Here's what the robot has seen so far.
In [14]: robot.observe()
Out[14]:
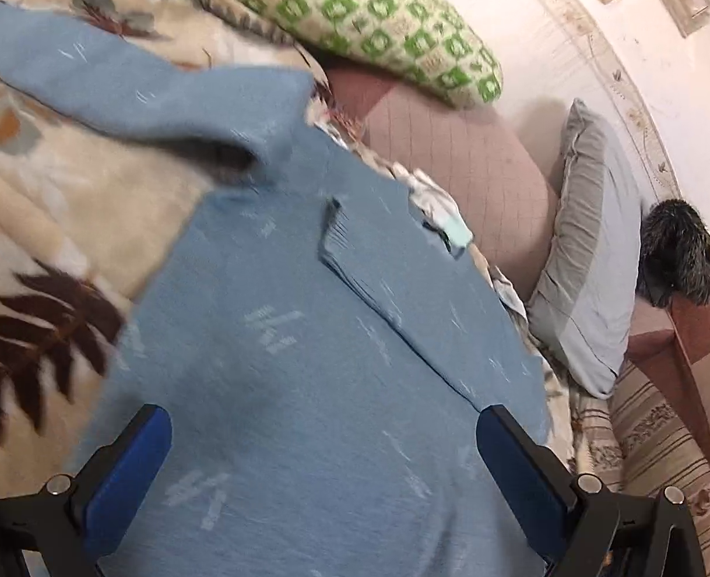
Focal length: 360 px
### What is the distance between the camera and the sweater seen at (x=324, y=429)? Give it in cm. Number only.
19

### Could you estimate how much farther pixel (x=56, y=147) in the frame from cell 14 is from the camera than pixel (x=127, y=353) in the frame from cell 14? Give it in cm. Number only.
2

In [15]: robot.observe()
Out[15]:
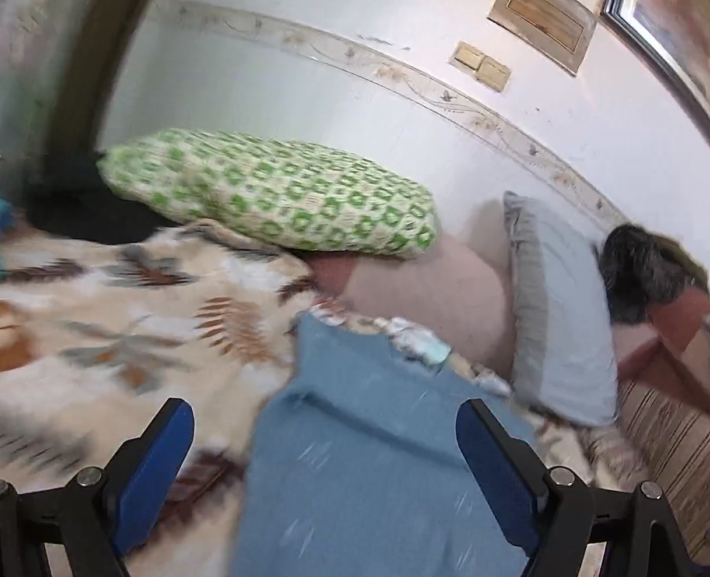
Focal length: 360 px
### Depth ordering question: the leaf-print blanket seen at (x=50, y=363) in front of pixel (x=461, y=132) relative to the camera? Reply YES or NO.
YES

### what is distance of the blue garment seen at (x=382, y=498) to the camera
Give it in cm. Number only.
35

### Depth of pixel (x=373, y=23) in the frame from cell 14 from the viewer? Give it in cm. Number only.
38

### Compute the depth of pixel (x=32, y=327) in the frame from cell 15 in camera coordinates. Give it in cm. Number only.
28

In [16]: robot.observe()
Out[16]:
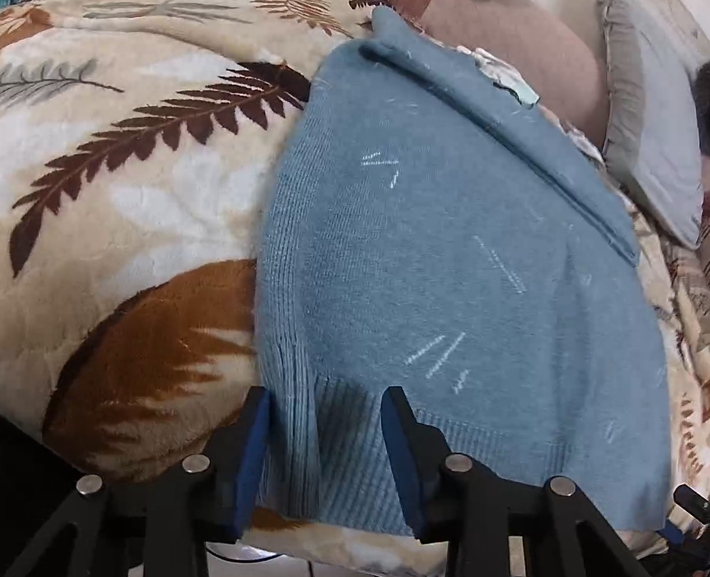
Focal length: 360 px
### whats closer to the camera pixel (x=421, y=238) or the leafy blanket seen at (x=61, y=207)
leafy blanket seen at (x=61, y=207)

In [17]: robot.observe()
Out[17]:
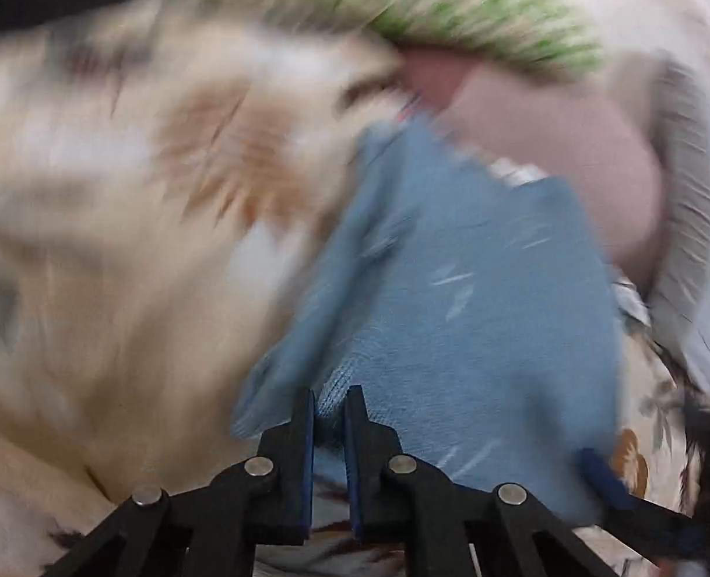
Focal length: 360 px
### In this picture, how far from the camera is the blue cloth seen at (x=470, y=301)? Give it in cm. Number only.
19

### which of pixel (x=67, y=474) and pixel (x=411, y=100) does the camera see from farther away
pixel (x=411, y=100)

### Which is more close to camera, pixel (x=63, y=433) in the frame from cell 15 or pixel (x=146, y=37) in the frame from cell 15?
pixel (x=63, y=433) in the frame from cell 15

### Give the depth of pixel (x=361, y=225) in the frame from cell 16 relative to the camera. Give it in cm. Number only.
17

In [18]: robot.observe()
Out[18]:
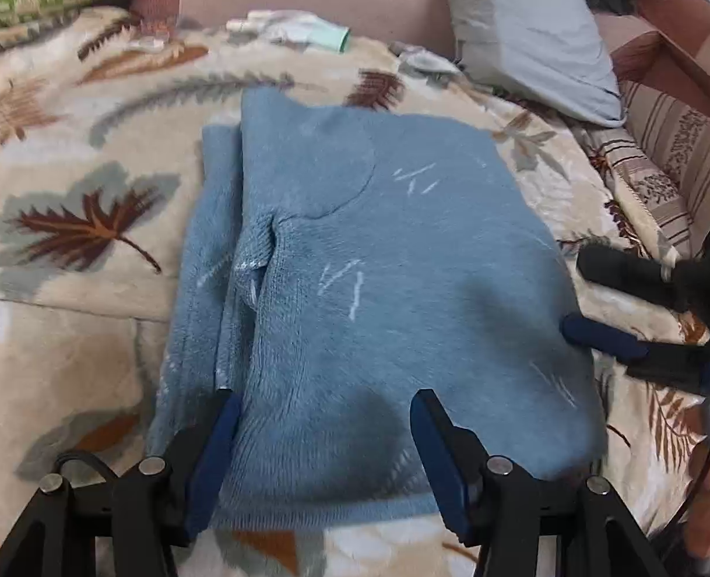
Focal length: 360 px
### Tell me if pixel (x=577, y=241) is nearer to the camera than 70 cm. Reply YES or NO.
YES

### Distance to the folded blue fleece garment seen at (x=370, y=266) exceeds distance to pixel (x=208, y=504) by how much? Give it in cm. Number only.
9

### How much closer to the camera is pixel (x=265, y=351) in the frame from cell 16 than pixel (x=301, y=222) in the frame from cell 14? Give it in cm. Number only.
17

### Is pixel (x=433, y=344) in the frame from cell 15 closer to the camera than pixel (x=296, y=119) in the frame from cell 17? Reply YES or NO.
NO

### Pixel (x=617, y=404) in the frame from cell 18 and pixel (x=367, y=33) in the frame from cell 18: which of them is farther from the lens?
pixel (x=367, y=33) in the frame from cell 18

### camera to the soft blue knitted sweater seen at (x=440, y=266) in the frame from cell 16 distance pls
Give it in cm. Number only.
19

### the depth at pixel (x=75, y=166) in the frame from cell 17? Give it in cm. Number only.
15

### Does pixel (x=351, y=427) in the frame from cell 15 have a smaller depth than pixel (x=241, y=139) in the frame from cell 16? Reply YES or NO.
NO

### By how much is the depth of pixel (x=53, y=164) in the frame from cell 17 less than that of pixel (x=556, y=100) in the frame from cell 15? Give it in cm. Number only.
71

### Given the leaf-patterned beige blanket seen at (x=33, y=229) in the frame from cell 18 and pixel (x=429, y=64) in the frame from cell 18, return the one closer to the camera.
leaf-patterned beige blanket seen at (x=33, y=229) in the frame from cell 18

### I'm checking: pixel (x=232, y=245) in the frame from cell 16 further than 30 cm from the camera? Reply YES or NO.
NO

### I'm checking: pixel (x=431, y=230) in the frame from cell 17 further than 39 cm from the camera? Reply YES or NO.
NO

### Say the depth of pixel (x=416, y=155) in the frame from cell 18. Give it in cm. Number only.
24

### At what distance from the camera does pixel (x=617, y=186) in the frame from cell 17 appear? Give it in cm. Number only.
42

